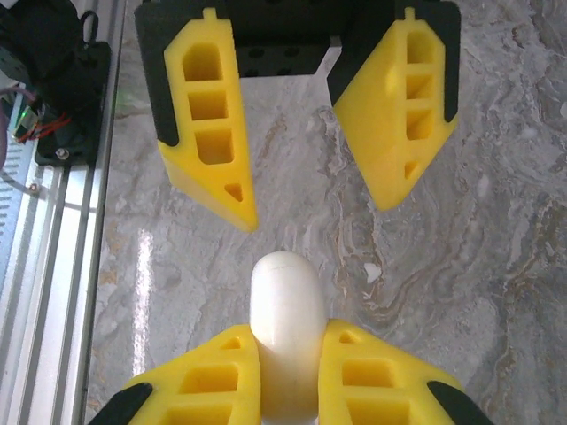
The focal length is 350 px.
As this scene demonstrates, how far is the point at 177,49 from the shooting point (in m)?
0.094

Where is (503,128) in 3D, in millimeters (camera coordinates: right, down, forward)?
(287, -110, 449)

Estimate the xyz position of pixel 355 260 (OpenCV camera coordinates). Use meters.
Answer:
(0.077, 0.052, 0.377)

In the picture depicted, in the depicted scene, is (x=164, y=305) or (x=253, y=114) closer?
(x=164, y=305)

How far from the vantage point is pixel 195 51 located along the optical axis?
9.8 centimetres

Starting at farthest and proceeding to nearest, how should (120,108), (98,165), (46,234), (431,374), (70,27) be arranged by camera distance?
(120,108)
(98,165)
(46,234)
(70,27)
(431,374)

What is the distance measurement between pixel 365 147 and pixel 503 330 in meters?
0.319

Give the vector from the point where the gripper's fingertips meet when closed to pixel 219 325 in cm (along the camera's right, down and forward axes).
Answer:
(-6.7, 7.8, 25.5)

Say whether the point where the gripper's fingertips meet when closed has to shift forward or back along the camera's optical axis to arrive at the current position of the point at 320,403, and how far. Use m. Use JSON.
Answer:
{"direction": "back", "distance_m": 0.034}

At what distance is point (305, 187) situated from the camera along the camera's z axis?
0.411 m

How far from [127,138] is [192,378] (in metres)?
0.428

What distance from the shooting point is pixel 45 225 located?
1.275ft

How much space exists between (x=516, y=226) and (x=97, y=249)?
1.560 ft

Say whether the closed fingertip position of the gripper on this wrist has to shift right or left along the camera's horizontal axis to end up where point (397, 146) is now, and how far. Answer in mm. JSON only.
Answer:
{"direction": "right", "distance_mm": 37}

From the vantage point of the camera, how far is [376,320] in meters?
0.352

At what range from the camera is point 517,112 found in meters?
0.460

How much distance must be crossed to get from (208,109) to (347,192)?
0.320m

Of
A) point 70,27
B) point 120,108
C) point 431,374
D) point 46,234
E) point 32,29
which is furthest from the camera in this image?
point 120,108

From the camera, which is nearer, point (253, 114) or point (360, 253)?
point (360, 253)

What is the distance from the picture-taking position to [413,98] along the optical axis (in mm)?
122

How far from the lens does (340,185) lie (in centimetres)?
41.3

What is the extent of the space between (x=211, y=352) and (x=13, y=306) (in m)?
0.388

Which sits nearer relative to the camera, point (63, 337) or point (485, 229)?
point (63, 337)

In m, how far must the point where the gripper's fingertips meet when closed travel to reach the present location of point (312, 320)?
0.015

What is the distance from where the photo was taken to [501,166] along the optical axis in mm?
426

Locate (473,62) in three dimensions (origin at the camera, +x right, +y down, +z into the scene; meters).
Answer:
(0.273, -0.218, 0.495)

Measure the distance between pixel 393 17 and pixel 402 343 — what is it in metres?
0.315
